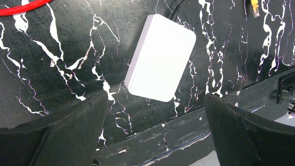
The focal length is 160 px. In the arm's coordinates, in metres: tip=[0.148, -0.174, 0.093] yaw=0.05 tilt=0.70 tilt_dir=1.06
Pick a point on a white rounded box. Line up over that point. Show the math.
White rounded box: at (161, 58)
Spot straight below the gripper: (136, 77)
Gap right in the picture ≈ 0.035 m
Gap up in the picture ≈ 0.021 m
Picture right, in the arm's axes = (cos(yaw), sin(yaw)) = (cos(0.05), sin(0.05)) = (0.999, 0.050)
Picture up, in the arm's axes = (-sin(yaw), cos(yaw)) = (-0.050, 0.999)
Move = gap right × picture right + gap up × picture up = 0.035 × (0.999, 0.050) + 0.021 × (-0.050, 0.999) = (0.034, 0.023) m
New position = tip + move = (0.148, -0.174) + (0.034, 0.023) = (0.182, -0.151) m
Distance to move = √(0.034² + 0.023²) = 0.041 m
Lined up before moving (within 0.02 m)? 0.041 ≥ 0.02, so no
